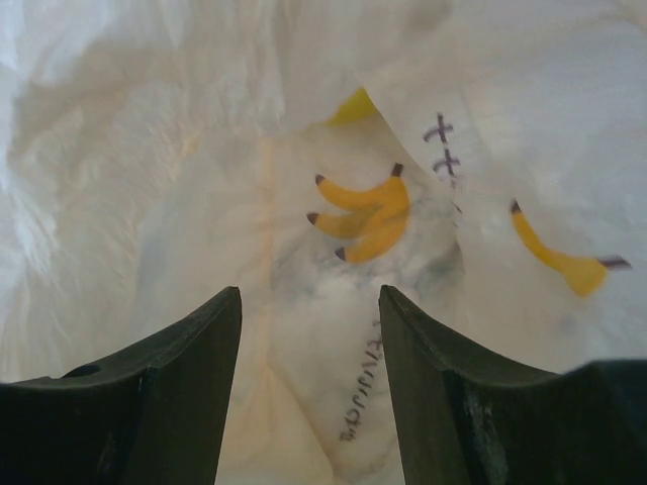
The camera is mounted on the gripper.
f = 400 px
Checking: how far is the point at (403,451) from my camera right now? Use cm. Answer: About 10.8 cm.
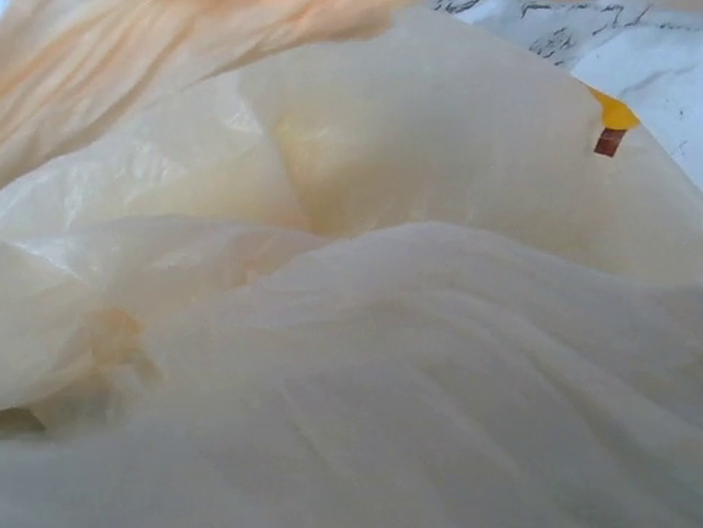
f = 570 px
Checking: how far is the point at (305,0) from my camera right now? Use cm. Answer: About 19.1 cm.
